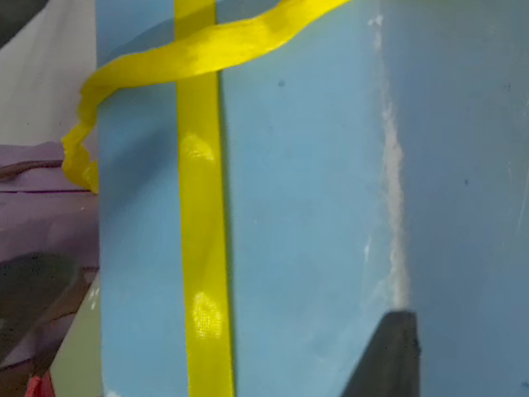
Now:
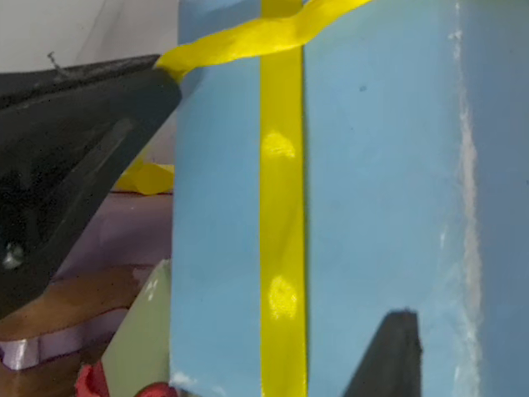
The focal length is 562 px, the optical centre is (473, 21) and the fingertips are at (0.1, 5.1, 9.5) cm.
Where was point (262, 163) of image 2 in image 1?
[182, 168]
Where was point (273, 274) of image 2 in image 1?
[197, 290]
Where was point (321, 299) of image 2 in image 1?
[247, 316]
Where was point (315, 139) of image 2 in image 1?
[234, 141]
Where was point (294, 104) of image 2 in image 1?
[211, 102]
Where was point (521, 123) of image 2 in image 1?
[458, 116]
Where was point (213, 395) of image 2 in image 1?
out of view
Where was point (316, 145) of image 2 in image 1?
[236, 147]
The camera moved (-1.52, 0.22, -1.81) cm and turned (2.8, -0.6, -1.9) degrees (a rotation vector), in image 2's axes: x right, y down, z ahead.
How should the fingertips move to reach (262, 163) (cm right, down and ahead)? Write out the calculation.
Same point in image 1: (182, 168)
Lens distortion: small
With the camera's turn undone = (182, 168) rotated by (-2.8, 0.6, 1.9) degrees = (180, 187)
Parallax in x = 180 - 262 = -82 px
Pixels from centre = 180 - 473 = -293 px
Depth = (focal length · move right - pixels from centre · move ahead) / parallax = (562 · (-1.52) - (-293) · (-1.81)) / (-82) = (-854.24 - 530.33) / (-82) = -1384.57 / (-82) = 16.9 cm
Right of the camera ≈ -6.3 cm
Down from the camera ≈ 4.0 cm
From the fingertips = (right, down, depth) - fingertips = (-6.3, 4.0, 16.9) - (0.1, 5.1, 9.5) = (-6.4, -1.1, 7.4) cm
Is that point where the fingertips would close? no
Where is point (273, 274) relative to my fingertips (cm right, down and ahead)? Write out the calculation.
Same point in image 1: (197, 290)
Lens distortion: small
With the camera's turn undone = (197, 290) rotated by (-2.8, 0.6, 1.9) degrees = (188, 314)
Parallax in x = 188 - 273 = -85 px
Pixels from centre = 188 - 473 = -285 px
Depth = (focal length · move right - pixels from centre · move ahead) / parallax = (562 · (-1.52) - (-285) · (-1.81)) / (-85) = (-854.24 - 515.85) / (-85) = -1370.09 / (-85) = 16.1 cm
Right of the camera ≈ -5.7 cm
Down from the camera ≈ 6.8 cm
From the fingertips = (right, down, depth) - fingertips = (-5.7, 6.8, 16.1) - (0.1, 5.1, 9.5) = (-5.8, 1.7, 6.6) cm
Is that point where the fingertips would close? no
